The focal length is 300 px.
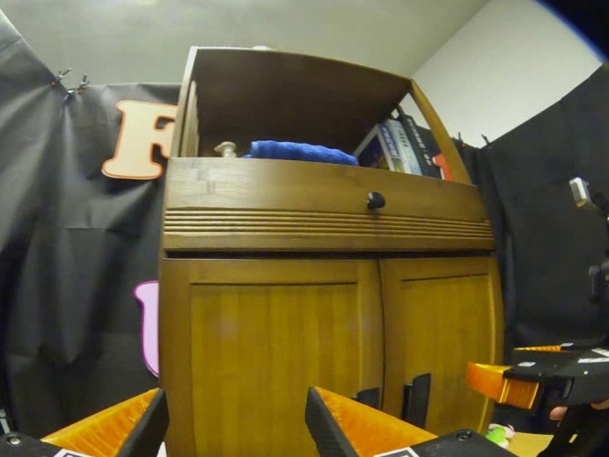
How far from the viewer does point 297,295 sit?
1.068 feet

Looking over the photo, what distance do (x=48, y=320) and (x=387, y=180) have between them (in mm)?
726

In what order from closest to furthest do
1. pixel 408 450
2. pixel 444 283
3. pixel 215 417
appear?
pixel 408 450 → pixel 215 417 → pixel 444 283

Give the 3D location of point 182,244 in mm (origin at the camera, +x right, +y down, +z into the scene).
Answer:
(-134, 18, 302)

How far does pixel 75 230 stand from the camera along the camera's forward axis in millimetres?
539

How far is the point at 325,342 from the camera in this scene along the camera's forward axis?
1.038ft

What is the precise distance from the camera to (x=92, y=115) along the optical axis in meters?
0.663

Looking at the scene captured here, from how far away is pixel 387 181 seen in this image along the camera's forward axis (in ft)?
1.434

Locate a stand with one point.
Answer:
(608, 269)

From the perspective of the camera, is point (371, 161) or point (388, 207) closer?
point (388, 207)

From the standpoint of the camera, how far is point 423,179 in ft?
1.529

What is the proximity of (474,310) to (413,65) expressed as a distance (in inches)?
89.06

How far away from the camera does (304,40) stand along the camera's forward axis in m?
1.641

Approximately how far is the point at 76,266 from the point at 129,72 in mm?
1584

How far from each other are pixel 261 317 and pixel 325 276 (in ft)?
0.310

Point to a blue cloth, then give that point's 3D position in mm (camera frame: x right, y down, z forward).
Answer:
(297, 150), at (-7, -134, 434)

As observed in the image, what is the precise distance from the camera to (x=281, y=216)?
14.01 inches

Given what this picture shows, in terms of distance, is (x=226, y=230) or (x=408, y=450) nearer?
(x=408, y=450)

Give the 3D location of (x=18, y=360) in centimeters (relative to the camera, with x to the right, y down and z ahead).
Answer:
(-54.8, 29.1, 30.8)

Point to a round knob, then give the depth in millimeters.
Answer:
[375,201], 389 millimeters
